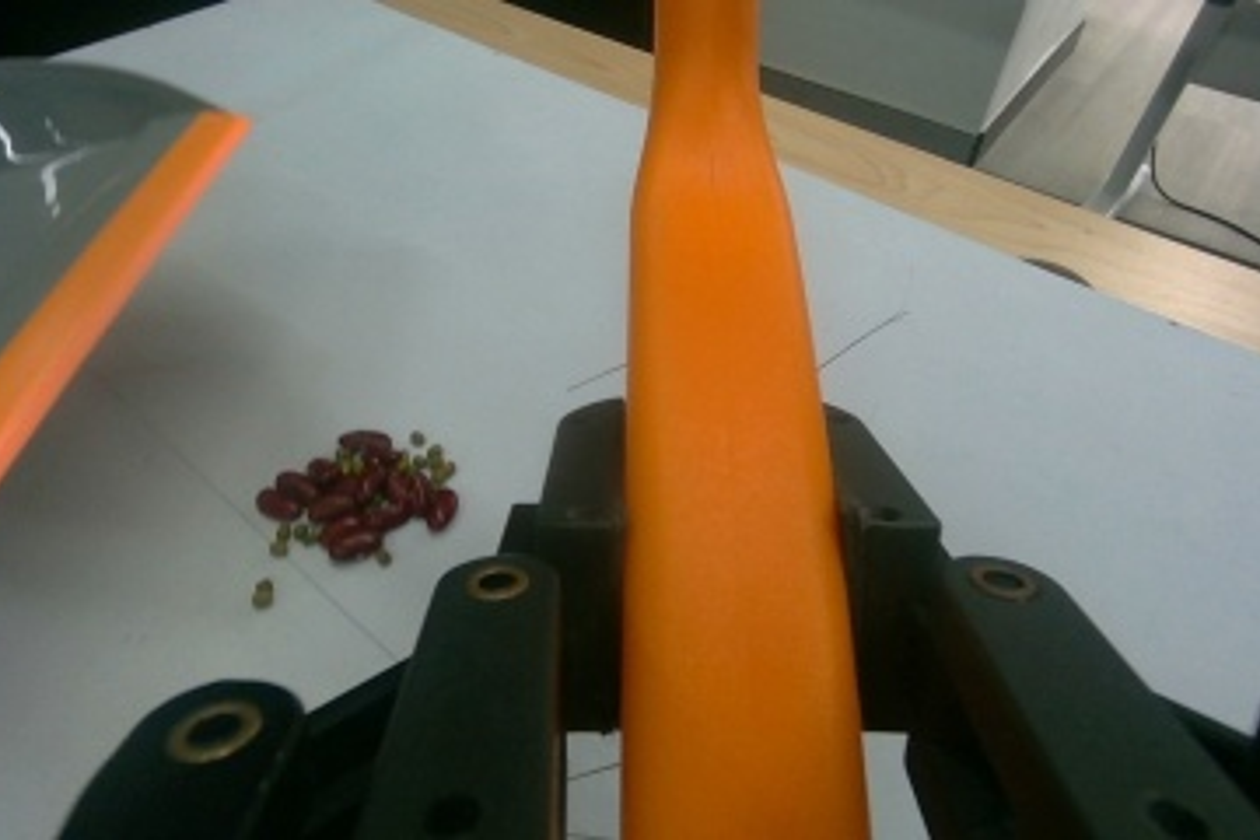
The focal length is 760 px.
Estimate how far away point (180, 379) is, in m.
0.28
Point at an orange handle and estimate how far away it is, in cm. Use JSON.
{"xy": [743, 754], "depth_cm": 6.8}
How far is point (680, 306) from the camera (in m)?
0.10
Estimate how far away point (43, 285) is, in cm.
20.3
